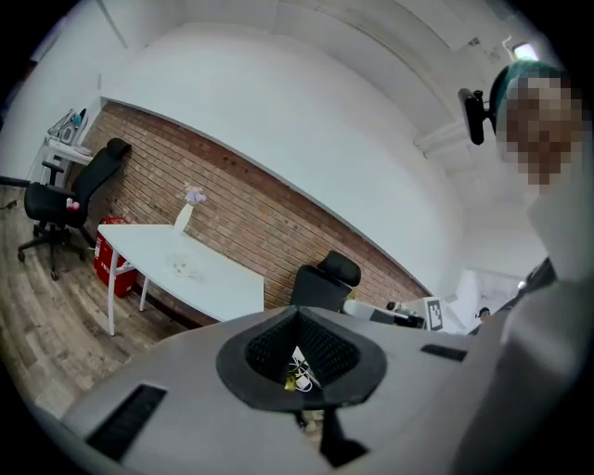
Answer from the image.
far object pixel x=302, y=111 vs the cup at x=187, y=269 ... pixel x=302, y=111
